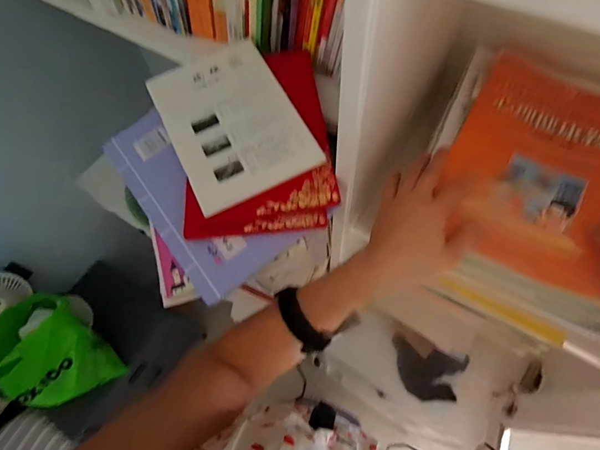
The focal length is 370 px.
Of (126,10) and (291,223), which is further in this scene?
(126,10)

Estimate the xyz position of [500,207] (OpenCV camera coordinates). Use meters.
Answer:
(0.203, -0.018, 0.379)

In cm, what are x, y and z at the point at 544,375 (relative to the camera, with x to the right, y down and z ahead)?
(44.0, 27.2, 67.6)

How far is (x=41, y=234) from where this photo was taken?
1.062 m

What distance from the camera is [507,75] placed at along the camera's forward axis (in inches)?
17.50

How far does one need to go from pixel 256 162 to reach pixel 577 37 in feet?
1.392

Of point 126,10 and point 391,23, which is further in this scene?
point 126,10

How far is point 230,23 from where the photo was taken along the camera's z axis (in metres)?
0.496

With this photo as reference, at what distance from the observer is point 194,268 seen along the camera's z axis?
0.410 m

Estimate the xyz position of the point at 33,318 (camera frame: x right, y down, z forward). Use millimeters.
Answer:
(-746, 261, 1000)

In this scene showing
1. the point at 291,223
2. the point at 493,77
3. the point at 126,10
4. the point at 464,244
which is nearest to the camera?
the point at 464,244

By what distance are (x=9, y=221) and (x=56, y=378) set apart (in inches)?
18.22

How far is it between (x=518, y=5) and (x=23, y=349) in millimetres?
1219

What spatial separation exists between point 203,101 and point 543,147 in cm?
39.2

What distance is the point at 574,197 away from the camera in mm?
382

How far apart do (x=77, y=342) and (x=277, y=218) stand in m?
0.961

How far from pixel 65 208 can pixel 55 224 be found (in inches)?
2.35

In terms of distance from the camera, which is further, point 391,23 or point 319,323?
point 391,23

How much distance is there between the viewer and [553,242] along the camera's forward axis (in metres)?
0.362

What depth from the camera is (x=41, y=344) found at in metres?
0.956

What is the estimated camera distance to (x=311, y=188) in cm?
39.7

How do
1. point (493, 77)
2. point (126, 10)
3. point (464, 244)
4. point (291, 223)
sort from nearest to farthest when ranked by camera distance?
point (464, 244)
point (291, 223)
point (493, 77)
point (126, 10)

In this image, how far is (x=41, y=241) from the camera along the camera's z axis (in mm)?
1073
